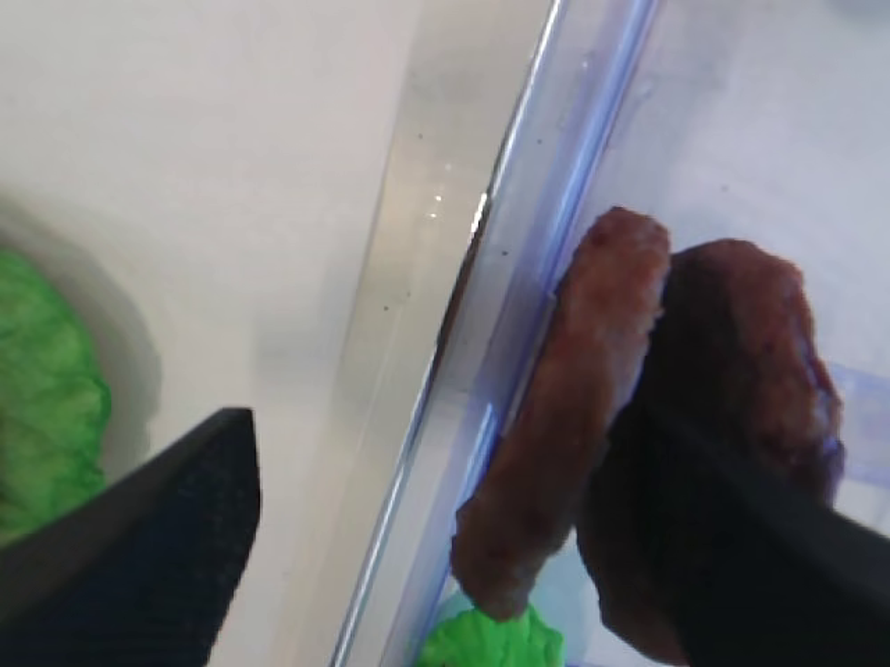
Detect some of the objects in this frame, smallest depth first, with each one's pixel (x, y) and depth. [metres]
- brown sausage: [523, 509], 0.112 m
- brown sausage: [733, 355], 0.125 m
- green lettuce: [54, 396], 0.173 m
- clear plastic container: [765, 122], 0.190 m

